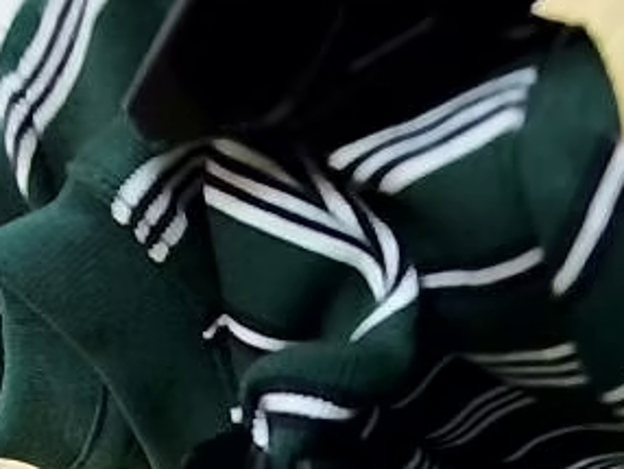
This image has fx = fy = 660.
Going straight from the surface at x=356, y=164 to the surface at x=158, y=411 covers 0.058 m.
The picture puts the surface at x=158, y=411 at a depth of 0.118 m.
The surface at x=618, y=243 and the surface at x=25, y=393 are 0.106 m apart.
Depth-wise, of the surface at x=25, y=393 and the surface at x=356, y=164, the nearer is the surface at x=356, y=164.
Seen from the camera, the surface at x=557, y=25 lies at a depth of 0.095 m.
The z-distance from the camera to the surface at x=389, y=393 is 0.090 m.
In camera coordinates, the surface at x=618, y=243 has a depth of 0.085 m.
